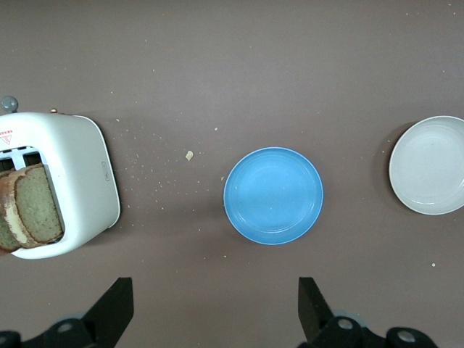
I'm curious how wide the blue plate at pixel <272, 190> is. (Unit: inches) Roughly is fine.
approx. 8 in
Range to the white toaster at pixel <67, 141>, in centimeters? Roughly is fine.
approx. 43 cm
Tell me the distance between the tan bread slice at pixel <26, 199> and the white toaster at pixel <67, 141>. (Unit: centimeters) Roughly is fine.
approx. 10 cm
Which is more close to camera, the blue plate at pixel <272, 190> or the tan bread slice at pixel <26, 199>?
the tan bread slice
